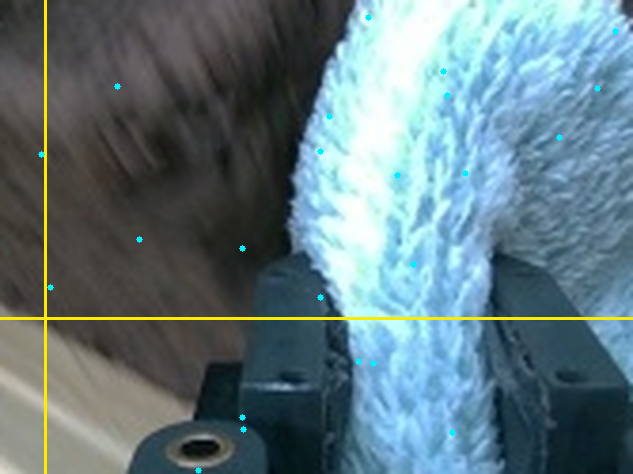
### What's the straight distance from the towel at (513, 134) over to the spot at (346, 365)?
about 3 centimetres

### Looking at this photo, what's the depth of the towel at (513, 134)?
about 9 centimetres

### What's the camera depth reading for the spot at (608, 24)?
about 10 centimetres

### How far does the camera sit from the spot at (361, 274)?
about 9 centimetres

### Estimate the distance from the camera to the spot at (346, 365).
about 8 centimetres

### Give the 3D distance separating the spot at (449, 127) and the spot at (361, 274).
about 2 centimetres

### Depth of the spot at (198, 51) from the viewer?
about 10 centimetres

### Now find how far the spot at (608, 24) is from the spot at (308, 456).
about 6 centimetres

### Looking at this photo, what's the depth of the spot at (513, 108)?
about 9 centimetres

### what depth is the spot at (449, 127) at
about 9 centimetres

